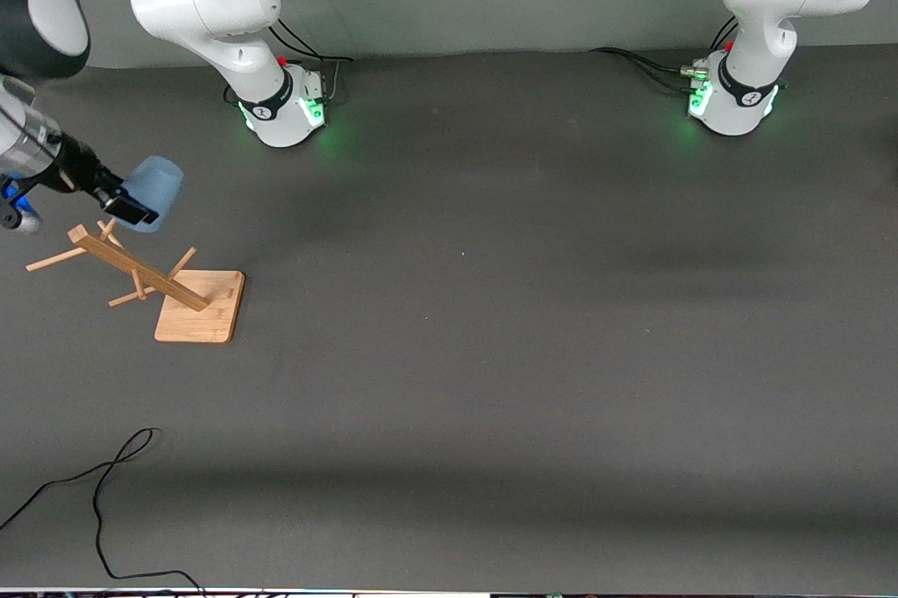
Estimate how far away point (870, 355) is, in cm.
103.7
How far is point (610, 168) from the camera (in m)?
1.21
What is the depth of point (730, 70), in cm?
110.9
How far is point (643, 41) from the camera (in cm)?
132.0
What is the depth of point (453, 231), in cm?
117.1
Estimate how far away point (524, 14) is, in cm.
124.9
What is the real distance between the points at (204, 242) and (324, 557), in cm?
71.2
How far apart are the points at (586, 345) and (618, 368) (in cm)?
7.5
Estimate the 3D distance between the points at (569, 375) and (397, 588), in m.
0.48
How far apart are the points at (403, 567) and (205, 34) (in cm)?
101.0
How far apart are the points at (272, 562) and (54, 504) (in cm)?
43.9
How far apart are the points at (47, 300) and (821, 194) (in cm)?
167.5
